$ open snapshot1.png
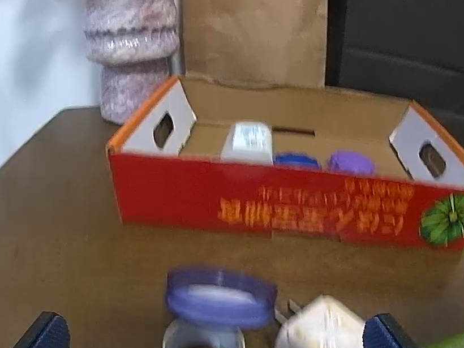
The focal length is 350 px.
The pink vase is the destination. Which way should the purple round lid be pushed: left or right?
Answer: left
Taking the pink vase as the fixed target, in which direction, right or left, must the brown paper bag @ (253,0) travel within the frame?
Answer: left
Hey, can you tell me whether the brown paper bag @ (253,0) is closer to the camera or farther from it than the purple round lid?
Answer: farther
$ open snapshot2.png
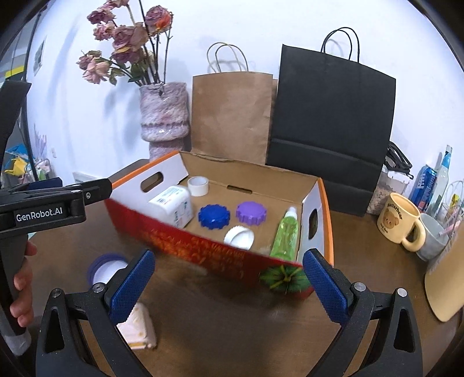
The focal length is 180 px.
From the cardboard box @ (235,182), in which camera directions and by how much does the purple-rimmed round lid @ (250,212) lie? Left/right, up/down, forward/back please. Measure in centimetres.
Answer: 2.1 cm to the right / 5.8 cm down / 9.6 cm back
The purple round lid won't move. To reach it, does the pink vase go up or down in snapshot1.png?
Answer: down
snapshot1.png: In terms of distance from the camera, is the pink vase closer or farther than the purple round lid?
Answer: farther
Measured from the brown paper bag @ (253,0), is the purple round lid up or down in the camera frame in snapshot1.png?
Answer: down
